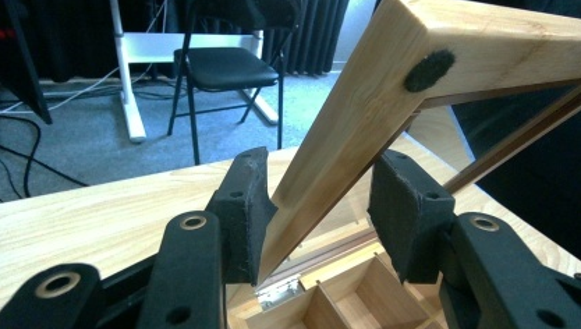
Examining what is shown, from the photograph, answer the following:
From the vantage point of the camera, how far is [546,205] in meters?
1.072

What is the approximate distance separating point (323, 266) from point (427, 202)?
0.210 meters

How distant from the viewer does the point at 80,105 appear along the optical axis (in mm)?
1602

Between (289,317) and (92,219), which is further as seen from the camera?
(92,219)

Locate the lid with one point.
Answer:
(360, 115)

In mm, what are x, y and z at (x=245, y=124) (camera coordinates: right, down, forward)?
(-248, -222, 1695)

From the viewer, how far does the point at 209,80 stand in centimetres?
112.7

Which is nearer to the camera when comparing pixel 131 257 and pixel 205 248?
pixel 205 248

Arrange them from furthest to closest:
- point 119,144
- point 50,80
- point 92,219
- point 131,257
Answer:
1. point 50,80
2. point 119,144
3. point 92,219
4. point 131,257

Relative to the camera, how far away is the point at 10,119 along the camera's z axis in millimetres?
1414

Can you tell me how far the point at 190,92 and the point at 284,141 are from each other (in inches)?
24.43

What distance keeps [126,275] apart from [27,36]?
2.107 metres

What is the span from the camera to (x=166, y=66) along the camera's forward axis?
1931mm

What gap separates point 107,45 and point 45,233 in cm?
177.8

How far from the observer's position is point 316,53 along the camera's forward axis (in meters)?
2.358

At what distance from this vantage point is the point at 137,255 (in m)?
0.326

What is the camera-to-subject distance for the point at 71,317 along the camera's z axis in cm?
4.8

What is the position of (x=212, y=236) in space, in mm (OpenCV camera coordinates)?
(-17, 16, 66)
